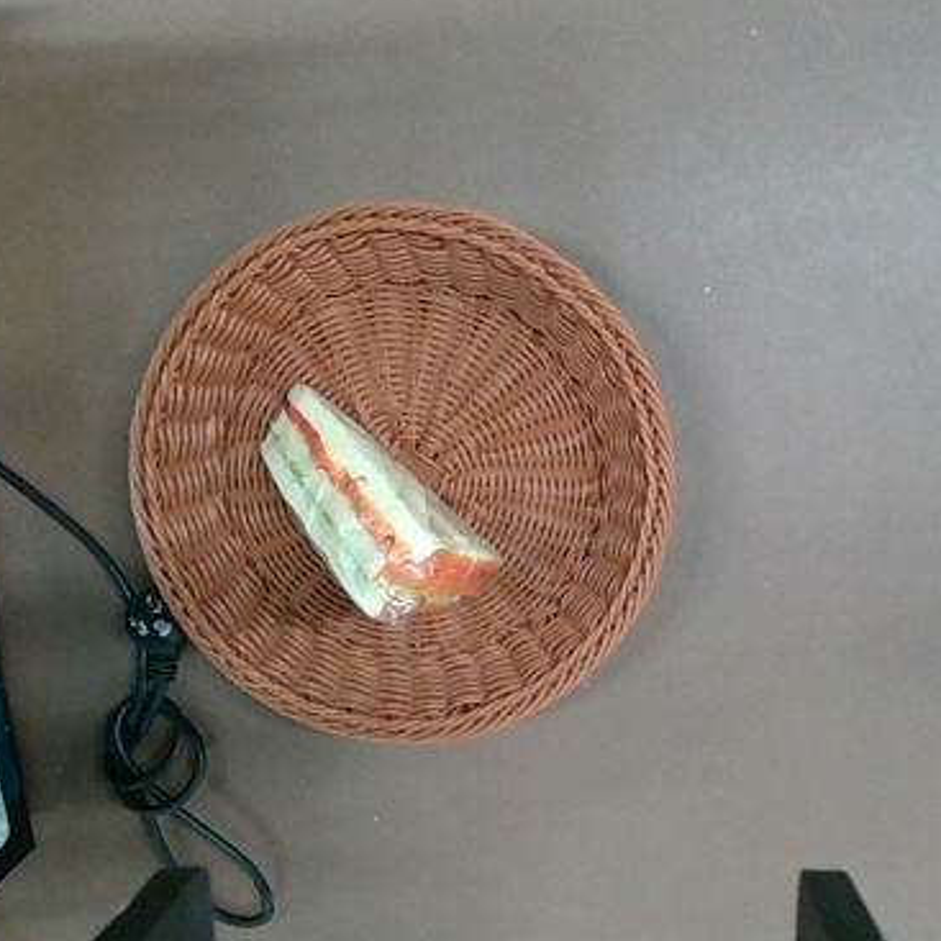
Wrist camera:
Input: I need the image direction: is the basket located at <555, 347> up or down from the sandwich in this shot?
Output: up
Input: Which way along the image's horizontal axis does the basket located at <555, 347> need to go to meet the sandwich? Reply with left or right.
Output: left
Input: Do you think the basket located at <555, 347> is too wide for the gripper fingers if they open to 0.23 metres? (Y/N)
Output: Y
